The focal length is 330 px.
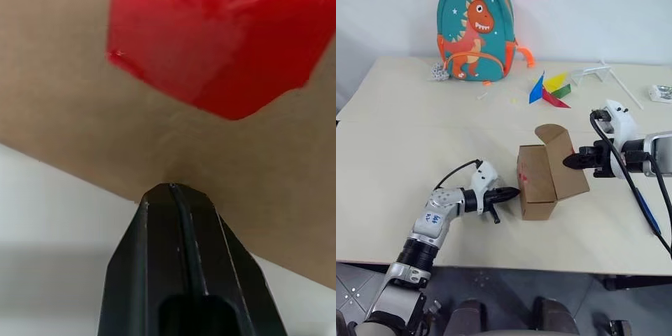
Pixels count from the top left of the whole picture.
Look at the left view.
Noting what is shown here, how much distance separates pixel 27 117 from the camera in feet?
0.325

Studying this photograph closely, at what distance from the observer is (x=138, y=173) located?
98 mm

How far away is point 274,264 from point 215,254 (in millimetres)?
52

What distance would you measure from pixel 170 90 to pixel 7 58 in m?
0.047

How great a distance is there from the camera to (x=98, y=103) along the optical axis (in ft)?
0.283

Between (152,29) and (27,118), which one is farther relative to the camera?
(27,118)

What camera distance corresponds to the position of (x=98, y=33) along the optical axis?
0.074 m

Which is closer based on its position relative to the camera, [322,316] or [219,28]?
[219,28]

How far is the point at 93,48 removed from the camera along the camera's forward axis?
76 millimetres

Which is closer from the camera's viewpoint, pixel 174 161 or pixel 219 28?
pixel 219 28

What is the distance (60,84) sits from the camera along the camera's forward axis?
8.7 cm

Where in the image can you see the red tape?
(214, 40)

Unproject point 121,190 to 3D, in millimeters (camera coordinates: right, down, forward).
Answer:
(-15, 8, 107)

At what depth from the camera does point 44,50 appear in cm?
8.2

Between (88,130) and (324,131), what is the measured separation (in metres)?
0.060

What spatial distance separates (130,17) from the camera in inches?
2.73

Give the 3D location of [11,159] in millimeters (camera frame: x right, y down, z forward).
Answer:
(-53, -3, 110)
